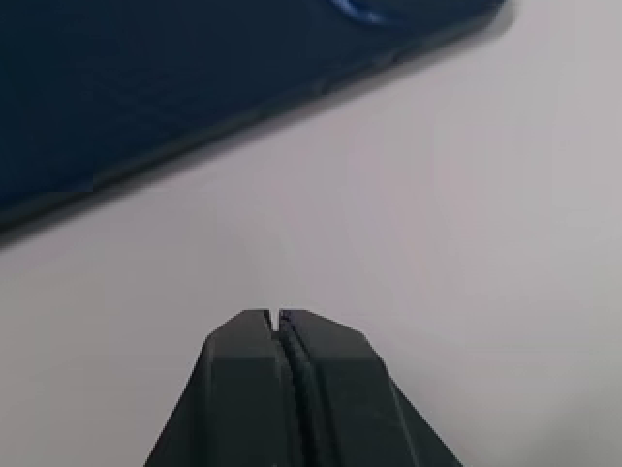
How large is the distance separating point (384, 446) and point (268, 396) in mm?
12

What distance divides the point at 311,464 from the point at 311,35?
0.311ft

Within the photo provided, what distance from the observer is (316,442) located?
6.6cm

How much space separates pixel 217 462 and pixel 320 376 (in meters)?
0.014

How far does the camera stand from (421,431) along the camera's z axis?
0.229 ft

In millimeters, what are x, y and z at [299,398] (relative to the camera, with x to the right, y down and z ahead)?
(-1, 16, 72)

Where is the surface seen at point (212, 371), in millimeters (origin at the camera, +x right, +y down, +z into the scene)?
(-9, 13, 72)

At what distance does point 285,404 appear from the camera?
0.230 feet

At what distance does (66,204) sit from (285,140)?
39 mm

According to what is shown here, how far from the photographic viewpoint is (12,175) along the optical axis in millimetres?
110

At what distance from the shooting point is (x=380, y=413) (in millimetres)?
68

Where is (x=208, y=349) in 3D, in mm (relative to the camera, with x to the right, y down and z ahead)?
(-11, 12, 78)

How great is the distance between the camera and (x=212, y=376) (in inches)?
2.79

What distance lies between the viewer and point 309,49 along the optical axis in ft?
0.461

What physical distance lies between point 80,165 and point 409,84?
0.065 meters

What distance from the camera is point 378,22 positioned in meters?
0.148

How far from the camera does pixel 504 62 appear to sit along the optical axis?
156 mm

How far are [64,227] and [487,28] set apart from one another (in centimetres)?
9.4
